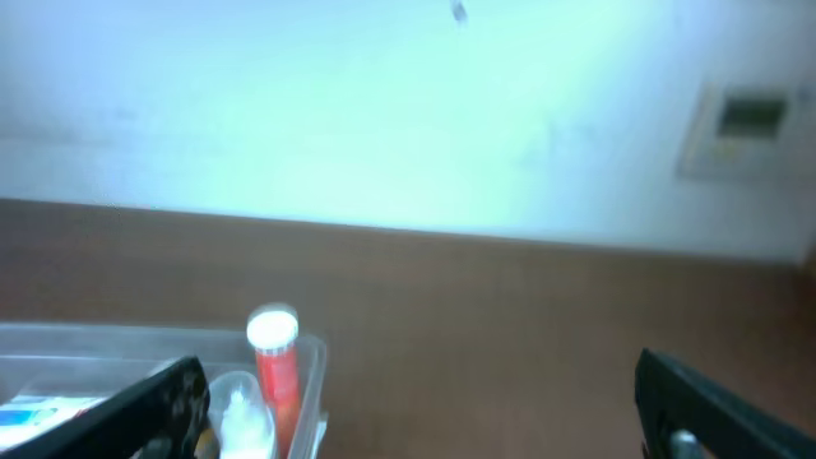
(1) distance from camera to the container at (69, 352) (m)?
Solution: approximately 0.346 m
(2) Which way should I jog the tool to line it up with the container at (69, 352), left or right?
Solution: left
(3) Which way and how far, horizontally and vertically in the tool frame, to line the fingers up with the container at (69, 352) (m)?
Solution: left by 0.284 m; down by 0.168 m
